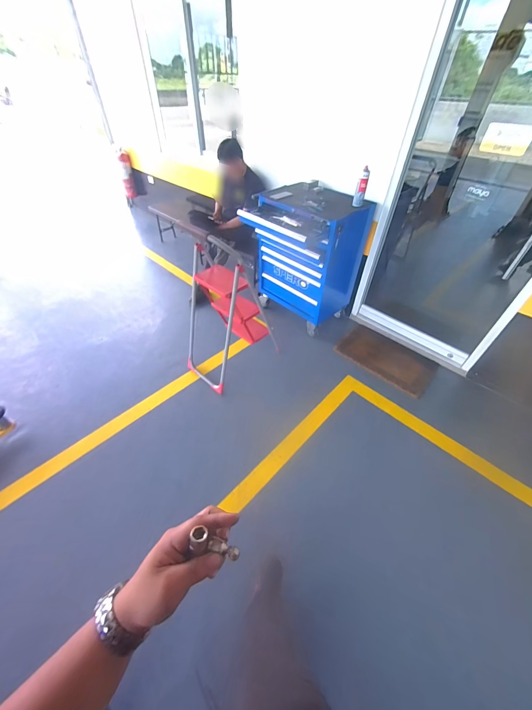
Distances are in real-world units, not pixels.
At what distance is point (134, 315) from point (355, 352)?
1.88m

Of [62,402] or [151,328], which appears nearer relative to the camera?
[62,402]

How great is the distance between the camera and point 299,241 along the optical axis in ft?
5.18

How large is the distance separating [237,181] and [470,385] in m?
2.39

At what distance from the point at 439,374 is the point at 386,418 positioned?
66.5 cm

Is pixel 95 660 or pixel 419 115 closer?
pixel 95 660

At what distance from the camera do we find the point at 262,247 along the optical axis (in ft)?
6.88

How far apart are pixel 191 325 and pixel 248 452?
931 mm

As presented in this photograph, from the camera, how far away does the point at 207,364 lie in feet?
6.48

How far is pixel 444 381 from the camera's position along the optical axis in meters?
2.04

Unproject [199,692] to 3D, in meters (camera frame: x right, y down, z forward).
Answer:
(-0.253, 1.288, 1.050)

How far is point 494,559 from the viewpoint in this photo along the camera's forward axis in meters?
1.60

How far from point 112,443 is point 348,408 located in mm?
1455

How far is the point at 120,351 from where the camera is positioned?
2131mm

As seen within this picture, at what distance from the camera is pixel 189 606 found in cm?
121.1

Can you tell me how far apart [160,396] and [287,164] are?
2014mm

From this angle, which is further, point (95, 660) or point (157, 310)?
point (157, 310)

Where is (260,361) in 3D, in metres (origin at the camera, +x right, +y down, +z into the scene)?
(-0.043, 0.052, 2.040)

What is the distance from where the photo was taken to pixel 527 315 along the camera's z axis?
5.112ft

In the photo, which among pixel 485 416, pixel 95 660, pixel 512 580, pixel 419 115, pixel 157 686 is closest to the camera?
pixel 95 660

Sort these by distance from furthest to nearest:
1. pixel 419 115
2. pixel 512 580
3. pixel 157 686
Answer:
pixel 512 580, pixel 419 115, pixel 157 686

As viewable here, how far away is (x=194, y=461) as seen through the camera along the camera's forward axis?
5.687ft

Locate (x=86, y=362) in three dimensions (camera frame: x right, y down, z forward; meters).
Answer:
(-1.346, 0.055, 2.059)
